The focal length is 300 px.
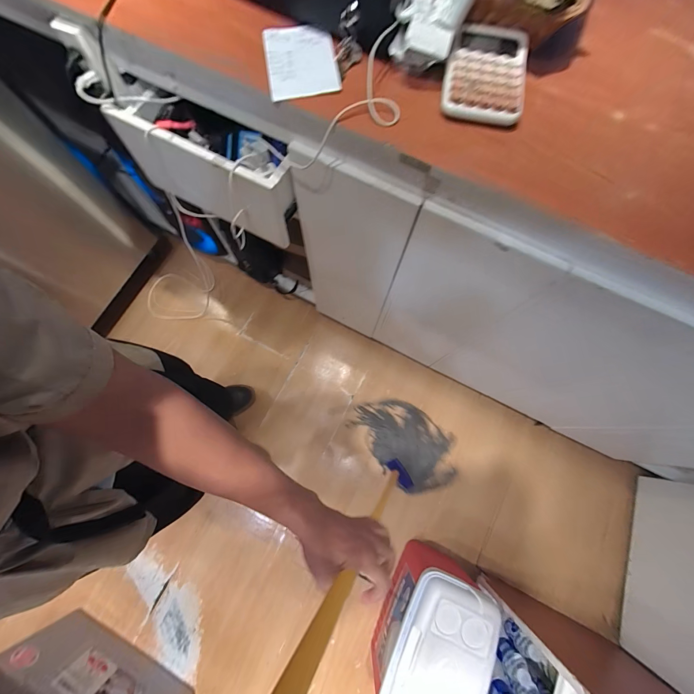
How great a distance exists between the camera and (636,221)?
0.40 metres

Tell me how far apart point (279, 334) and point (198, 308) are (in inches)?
14.80

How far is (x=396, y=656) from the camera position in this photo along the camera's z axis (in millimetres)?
793

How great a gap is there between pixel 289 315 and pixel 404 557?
103.0cm

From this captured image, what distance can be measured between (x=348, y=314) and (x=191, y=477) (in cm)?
83.2

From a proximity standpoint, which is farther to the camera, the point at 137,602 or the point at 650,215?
the point at 137,602

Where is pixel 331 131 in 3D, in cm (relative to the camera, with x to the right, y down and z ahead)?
(-2.3, -32.0, 44.3)

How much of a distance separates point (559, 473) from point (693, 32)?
1.26m

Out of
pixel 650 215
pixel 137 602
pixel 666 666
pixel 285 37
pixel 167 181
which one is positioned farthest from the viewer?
pixel 137 602

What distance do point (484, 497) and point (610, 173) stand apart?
1.15 m

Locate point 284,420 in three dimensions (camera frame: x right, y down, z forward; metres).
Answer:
(-0.260, 0.303, 1.231)

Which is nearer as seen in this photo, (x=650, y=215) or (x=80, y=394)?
(x=80, y=394)

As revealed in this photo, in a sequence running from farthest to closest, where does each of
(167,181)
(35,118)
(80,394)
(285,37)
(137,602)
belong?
(137,602)
(35,118)
(167,181)
(285,37)
(80,394)

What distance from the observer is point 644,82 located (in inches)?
18.62

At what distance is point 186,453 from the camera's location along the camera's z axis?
0.944 feet

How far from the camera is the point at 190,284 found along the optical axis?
1323 millimetres

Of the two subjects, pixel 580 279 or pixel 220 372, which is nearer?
pixel 580 279

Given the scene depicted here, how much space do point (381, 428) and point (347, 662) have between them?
79.5cm

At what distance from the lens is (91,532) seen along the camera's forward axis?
39.9cm

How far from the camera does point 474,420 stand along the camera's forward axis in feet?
4.00

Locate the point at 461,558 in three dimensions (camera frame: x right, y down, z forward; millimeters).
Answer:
(419, 773, 1091)

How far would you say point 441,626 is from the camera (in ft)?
2.56

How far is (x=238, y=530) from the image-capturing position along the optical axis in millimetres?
1125
